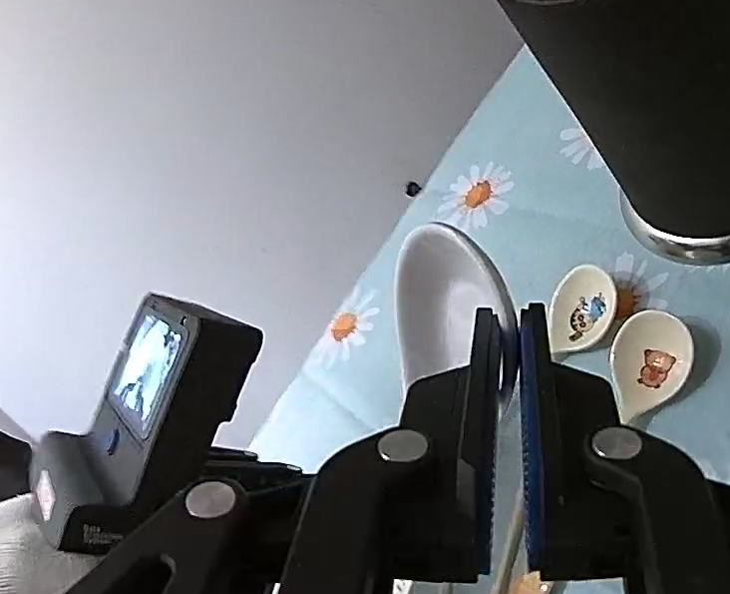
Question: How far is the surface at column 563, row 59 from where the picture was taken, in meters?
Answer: 0.210 meters.

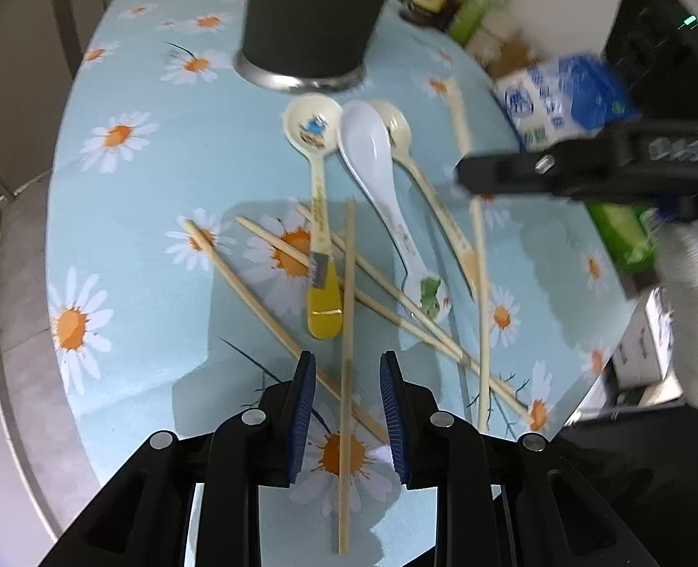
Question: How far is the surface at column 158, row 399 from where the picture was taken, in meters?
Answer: 0.117 meters.

